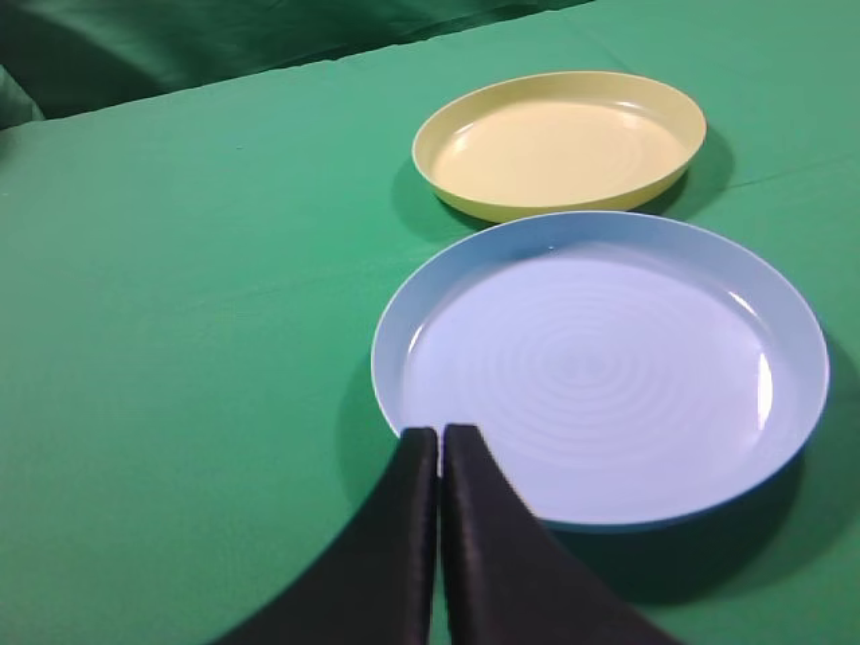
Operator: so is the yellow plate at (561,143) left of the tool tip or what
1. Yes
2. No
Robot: 2
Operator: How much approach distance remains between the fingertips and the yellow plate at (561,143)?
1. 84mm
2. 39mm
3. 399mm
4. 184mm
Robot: 3
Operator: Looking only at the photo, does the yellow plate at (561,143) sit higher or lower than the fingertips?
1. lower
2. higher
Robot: 2
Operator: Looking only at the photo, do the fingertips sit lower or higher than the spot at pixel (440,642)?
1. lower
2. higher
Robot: 2
